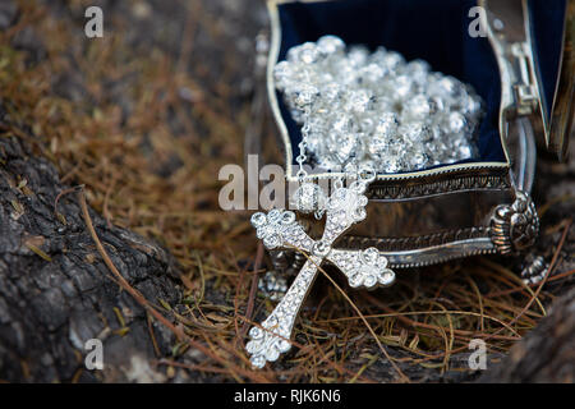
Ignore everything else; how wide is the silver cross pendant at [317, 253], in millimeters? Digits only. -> 42
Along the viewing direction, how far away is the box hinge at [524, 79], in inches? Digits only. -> 9.6
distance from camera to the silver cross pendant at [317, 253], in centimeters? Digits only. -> 22.4
